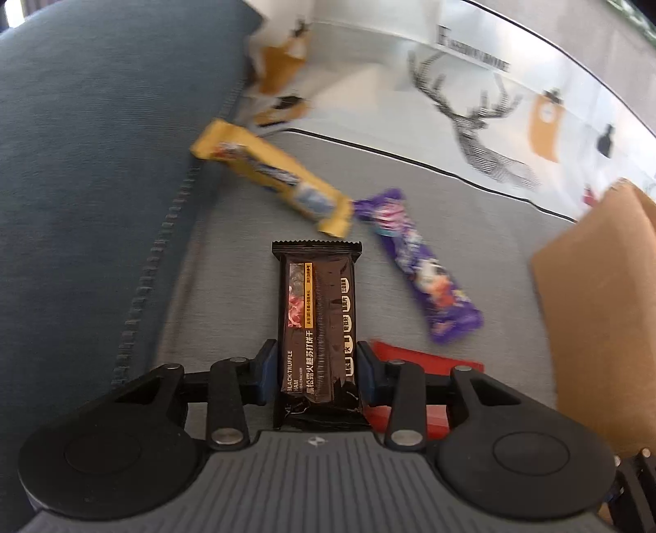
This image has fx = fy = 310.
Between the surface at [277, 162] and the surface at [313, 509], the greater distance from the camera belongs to the surface at [277, 162].
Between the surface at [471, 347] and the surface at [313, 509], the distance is 18.3 cm.
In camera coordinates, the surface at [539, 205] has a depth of 28.2 cm.
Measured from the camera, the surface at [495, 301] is 21.2 cm away.
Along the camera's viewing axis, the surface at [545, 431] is 5.1 cm out.
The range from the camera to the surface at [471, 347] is 19.0 cm.
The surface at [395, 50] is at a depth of 29.3 cm.
